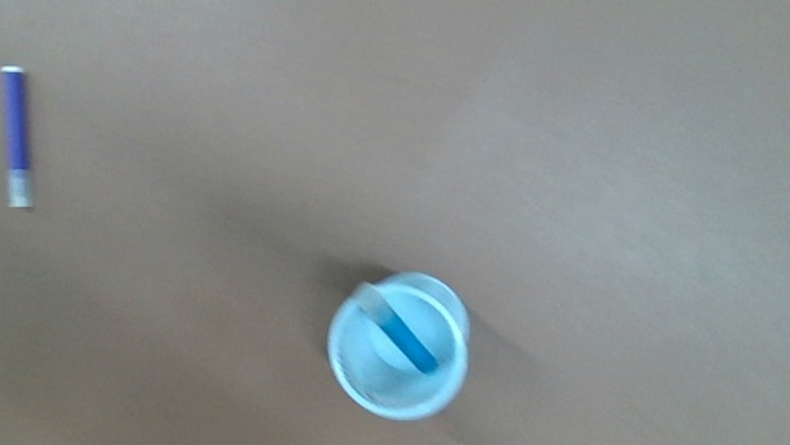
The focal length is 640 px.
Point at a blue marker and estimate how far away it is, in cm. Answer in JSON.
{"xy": [15, 107], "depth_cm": 59.4}
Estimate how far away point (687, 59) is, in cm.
45.2
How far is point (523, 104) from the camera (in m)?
0.483
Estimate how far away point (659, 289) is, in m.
0.465
